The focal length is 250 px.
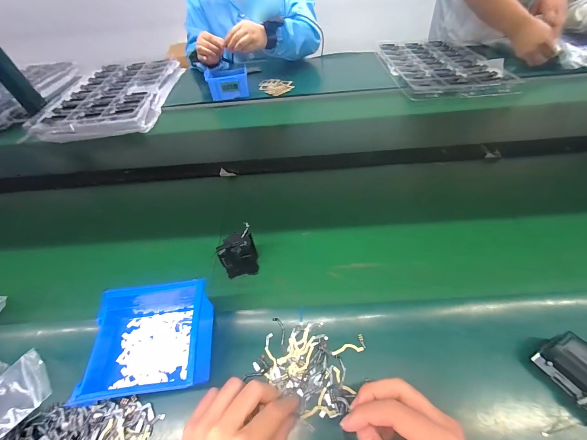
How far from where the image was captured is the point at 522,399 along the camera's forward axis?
11.06 inches

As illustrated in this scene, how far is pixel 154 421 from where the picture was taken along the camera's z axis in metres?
0.277

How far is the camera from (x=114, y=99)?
0.755 meters

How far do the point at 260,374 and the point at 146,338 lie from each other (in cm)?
15.6

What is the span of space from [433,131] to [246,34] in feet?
2.686

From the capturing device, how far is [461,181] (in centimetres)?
56.2

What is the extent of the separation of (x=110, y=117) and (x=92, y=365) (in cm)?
67.2

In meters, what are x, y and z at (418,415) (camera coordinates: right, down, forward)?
(0.099, 0.155, 0.201)

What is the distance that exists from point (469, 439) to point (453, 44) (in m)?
1.199

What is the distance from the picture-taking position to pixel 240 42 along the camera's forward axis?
72.8 cm

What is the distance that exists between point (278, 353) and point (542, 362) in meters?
0.293

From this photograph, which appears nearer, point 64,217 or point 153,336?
point 153,336

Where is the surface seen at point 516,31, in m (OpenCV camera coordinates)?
(0.633, -0.537, 0.718)

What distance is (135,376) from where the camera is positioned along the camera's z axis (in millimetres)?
298

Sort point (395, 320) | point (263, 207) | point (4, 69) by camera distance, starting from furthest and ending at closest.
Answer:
point (4, 69) > point (263, 207) > point (395, 320)

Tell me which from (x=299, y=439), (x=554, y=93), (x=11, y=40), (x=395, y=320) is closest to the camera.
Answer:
(x=299, y=439)

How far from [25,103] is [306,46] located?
89.8 centimetres

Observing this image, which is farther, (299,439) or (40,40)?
(40,40)

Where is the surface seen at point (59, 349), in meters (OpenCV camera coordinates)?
(-0.322, 0.178, 0.349)

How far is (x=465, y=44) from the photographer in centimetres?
92.0

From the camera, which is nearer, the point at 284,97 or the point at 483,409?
the point at 483,409

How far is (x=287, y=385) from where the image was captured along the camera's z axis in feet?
0.940

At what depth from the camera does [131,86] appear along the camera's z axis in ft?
2.688
